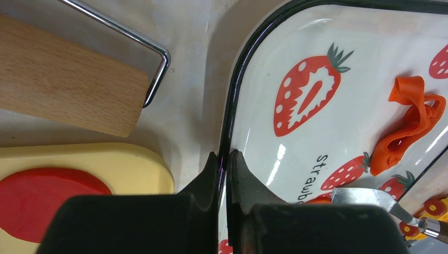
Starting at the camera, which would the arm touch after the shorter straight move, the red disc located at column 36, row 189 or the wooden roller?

the wooden roller

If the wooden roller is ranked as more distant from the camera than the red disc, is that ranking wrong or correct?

wrong

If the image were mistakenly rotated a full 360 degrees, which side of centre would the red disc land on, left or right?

left

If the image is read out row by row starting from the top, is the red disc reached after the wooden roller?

yes

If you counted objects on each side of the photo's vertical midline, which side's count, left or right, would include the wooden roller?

left

